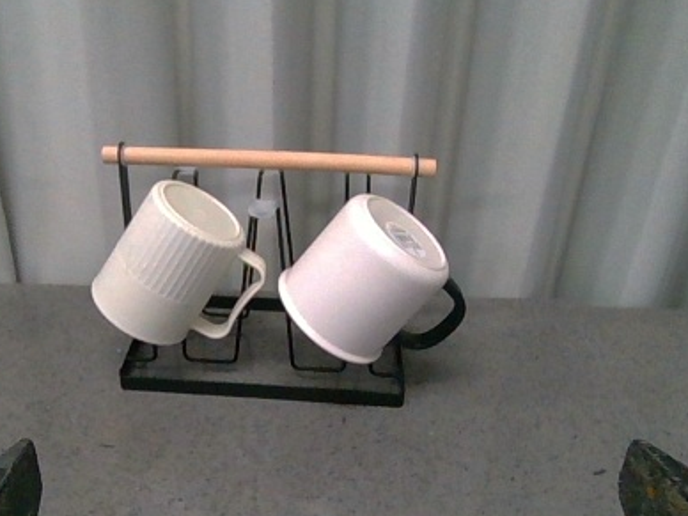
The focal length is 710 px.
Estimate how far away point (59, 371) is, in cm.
59.1
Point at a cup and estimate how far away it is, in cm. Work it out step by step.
Location: (179, 245)
Opposite edges: (140, 340), (225, 207)
Span in the image = √((225 - 140)² + (340 - 207)²) = 158 px
Real span ≈ 11.7 cm
Depth = focal length × real span / span in the image = 710 × 11.7 / 158 = 52.6 cm
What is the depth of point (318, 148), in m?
0.677
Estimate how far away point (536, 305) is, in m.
0.689
